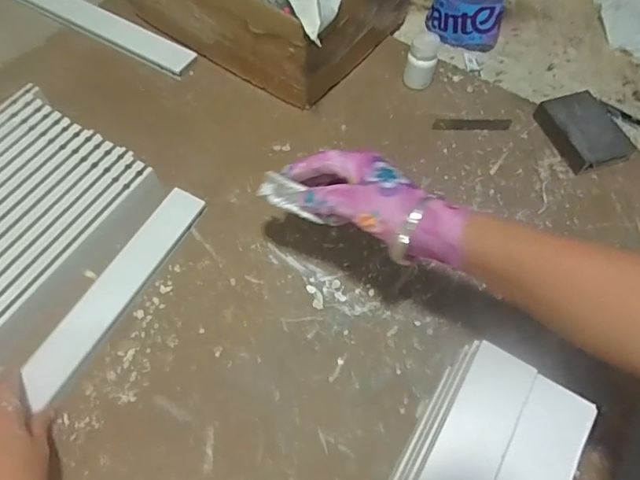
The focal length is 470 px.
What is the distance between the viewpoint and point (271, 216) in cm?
52.0

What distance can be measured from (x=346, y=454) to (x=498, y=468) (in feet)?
0.502

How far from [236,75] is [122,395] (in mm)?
414

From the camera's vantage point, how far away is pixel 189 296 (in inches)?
18.54

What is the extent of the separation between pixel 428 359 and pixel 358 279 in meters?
0.103

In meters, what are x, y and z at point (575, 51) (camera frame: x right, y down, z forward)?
(0.380, -0.280, 0.694)

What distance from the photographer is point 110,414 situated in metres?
0.417

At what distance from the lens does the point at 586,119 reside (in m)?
0.573

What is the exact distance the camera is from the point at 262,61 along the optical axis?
56.6 cm

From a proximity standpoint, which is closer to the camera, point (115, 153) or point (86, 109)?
point (115, 153)

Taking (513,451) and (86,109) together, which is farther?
(86,109)

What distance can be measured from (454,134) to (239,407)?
0.407m

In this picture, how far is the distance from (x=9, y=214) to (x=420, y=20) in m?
0.617

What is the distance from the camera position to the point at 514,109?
0.608 metres

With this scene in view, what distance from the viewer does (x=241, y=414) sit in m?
0.415

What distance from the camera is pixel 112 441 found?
1.335 ft

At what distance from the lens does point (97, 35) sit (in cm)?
63.8

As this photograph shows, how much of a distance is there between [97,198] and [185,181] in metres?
0.097

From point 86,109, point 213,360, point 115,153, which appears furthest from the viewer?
point 86,109

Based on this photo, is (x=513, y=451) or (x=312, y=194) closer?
(x=513, y=451)

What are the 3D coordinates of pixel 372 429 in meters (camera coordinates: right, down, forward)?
(0.046, 0.168, 0.414)

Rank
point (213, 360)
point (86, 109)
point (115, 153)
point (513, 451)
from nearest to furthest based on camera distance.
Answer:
point (513, 451)
point (213, 360)
point (115, 153)
point (86, 109)

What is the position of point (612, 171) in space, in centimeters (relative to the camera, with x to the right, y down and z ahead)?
(35.4, -8.2, 56.4)
